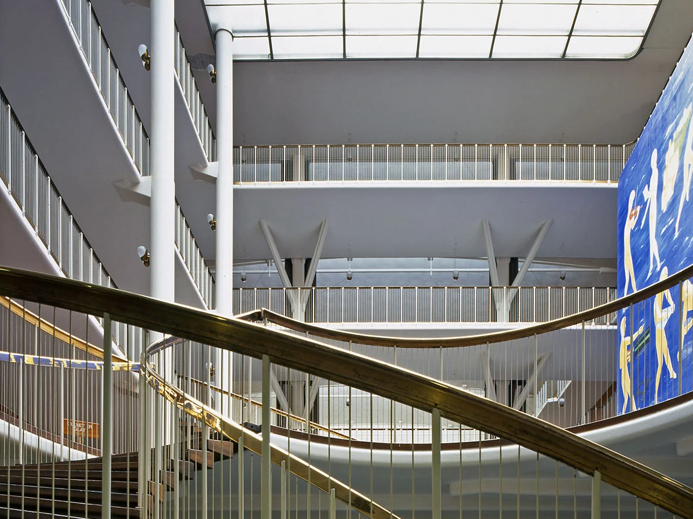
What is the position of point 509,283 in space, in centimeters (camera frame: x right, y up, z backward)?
(297, -43, -2049)

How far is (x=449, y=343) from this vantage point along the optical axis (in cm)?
885

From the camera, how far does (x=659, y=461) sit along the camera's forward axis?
26.2ft

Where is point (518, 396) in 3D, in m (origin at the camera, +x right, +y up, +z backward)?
(2.65, -2.12, -17.31)

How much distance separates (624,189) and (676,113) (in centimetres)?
321

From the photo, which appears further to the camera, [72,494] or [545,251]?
[545,251]

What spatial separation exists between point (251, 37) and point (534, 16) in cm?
444

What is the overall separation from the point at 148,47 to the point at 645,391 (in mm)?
6958

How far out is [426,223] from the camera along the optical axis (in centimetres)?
1844

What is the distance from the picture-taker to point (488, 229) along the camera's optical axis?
18378mm

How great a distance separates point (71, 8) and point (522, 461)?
704 cm

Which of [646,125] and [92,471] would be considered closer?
[92,471]

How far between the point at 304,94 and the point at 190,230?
3.02 metres

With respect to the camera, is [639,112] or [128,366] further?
[639,112]

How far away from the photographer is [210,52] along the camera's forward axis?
18.2 meters

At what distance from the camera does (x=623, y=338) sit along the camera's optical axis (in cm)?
1470

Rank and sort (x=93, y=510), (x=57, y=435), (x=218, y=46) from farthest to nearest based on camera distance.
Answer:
(x=218, y=46), (x=57, y=435), (x=93, y=510)

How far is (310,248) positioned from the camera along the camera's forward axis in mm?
19482

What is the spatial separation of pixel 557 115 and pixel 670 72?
2007mm

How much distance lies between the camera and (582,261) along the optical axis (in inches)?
843

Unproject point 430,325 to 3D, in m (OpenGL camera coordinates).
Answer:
(1.27, -1.00, -17.01)

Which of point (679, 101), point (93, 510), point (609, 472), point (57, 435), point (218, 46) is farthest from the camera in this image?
point (218, 46)

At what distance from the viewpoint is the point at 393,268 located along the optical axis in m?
21.8
